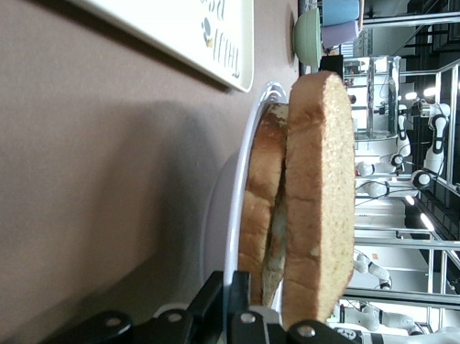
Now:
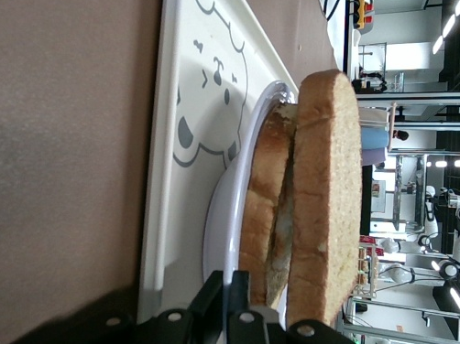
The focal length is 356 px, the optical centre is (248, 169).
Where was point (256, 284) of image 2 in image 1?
moved
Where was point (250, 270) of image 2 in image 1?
moved
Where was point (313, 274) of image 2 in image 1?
moved
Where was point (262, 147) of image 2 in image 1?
moved
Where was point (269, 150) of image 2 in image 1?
moved
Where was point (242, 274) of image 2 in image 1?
on the gripper
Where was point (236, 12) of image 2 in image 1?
out of view
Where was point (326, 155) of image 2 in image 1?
moved
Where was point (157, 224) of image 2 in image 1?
out of view
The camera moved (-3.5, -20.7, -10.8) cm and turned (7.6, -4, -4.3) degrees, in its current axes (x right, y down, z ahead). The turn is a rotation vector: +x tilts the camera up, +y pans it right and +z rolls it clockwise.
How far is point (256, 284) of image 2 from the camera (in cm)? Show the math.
Same point in image 1: it moved, so can't triangulate
Depth ≈ 16.9 cm
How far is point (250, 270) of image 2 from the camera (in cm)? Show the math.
Same point in image 1: it moved, so can't triangulate
Depth ≈ 16.9 cm
